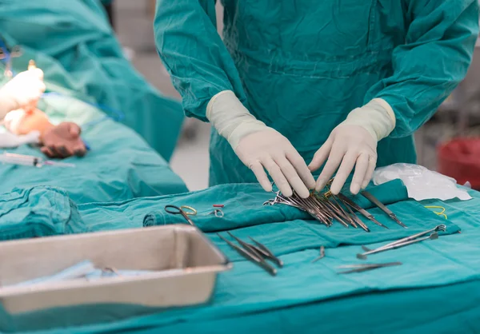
Checking: how far is the tweezers at (366, 267) from the clear plastic packaging at (421, 182) in meters? Leave out the unit.
0.37

Is the tweezers at (366, 267) nearer to the camera than the clear plastic packaging, or the other way round?
tweezers

What is the Euclidean distance between the white latex glove at (260, 146) and the surgical instrument at (412, 237) in meters? Leave out the unit.
0.30

Depth of the surgical instrument at (412, 237) from the viewer in meters? Leave out the unit.
1.45

What does the tweezers at (366, 267) measure across in meters? Leave out the unit.
0.01

